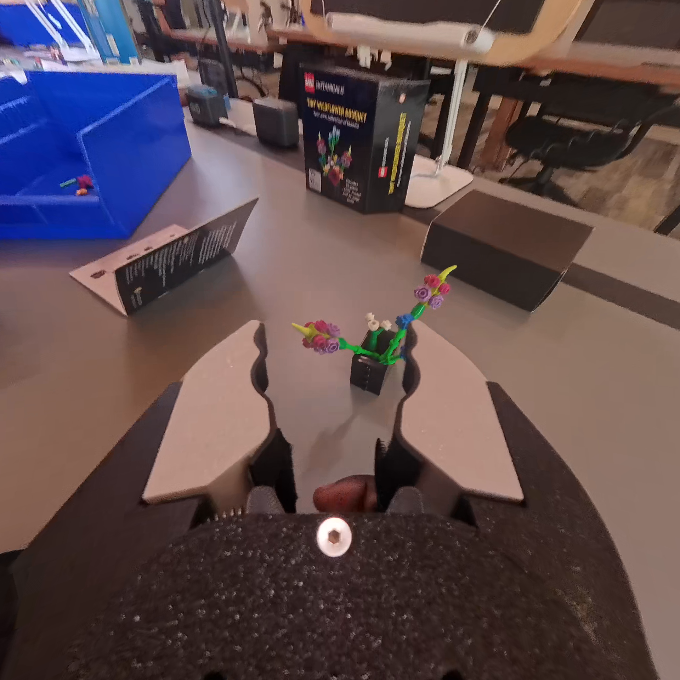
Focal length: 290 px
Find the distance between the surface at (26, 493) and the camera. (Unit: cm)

approximately 16.3 centimetres

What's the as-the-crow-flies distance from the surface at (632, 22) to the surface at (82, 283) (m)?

approximately 2.399 metres

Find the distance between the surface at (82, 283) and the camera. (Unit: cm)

approximately 27.7 centimetres

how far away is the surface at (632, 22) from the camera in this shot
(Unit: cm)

approximately 133.1 centimetres

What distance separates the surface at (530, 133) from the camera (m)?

approximately 1.447 metres

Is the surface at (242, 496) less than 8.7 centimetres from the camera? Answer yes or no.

yes

